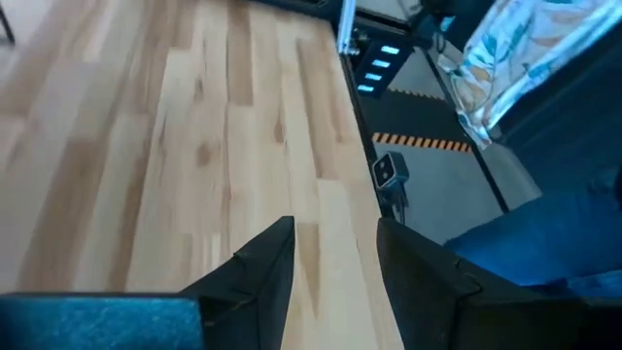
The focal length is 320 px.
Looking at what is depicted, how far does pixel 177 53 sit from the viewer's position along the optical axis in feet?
1.615

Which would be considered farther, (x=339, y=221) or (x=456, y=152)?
(x=456, y=152)

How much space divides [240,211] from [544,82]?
96.69 inches

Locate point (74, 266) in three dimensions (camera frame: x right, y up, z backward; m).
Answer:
(-0.226, -0.085, -0.295)

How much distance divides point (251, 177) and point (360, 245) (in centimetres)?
17.1

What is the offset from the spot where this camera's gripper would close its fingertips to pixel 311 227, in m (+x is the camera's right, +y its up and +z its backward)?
(-0.012, -0.046, -0.299)

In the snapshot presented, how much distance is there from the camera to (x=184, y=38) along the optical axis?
0.517 m

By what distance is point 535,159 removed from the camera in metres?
2.148

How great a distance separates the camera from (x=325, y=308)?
1.174ft

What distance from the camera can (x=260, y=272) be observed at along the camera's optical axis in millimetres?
66

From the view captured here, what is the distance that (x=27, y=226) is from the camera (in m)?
0.299

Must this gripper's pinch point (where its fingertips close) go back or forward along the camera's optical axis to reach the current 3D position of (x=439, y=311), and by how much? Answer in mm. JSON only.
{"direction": "back", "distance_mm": 42}

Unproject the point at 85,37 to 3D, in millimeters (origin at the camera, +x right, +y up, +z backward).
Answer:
(-326, 201, -445)

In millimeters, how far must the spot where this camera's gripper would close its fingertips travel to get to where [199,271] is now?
270

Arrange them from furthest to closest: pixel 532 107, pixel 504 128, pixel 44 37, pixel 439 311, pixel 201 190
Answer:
pixel 504 128 > pixel 532 107 > pixel 44 37 > pixel 201 190 > pixel 439 311

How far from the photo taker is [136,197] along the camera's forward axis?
351 mm

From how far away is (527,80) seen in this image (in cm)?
216.1

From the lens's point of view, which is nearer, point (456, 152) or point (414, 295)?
point (414, 295)

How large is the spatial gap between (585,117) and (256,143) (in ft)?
7.434

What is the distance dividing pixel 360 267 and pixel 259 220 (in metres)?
0.141

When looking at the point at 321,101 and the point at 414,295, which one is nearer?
the point at 414,295

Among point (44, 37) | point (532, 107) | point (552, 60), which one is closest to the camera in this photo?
point (44, 37)

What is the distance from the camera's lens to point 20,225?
0.298 metres

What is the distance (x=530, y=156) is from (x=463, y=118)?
20.47 inches

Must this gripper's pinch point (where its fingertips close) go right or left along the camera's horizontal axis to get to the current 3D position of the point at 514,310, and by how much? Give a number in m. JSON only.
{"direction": "right", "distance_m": 0.020}

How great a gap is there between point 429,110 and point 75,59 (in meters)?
2.129

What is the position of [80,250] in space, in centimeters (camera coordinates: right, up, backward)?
(-22.7, -7.1, -30.4)
